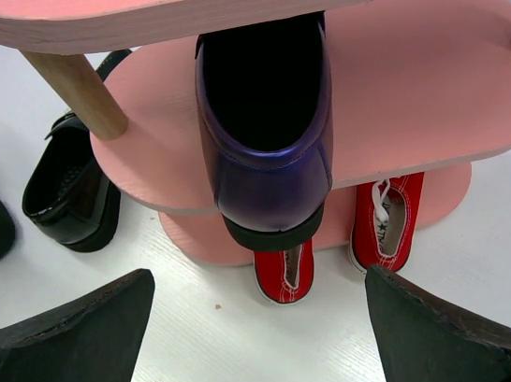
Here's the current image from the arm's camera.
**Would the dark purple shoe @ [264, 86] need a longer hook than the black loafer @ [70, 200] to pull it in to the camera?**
no

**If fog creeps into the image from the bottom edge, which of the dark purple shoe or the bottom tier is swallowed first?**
the bottom tier

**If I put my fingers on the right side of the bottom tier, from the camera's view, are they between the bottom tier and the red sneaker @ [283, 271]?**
yes

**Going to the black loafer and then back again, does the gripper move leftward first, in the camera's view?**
yes

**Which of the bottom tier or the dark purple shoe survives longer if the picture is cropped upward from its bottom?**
the dark purple shoe

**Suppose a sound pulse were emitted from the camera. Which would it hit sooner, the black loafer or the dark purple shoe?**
the dark purple shoe

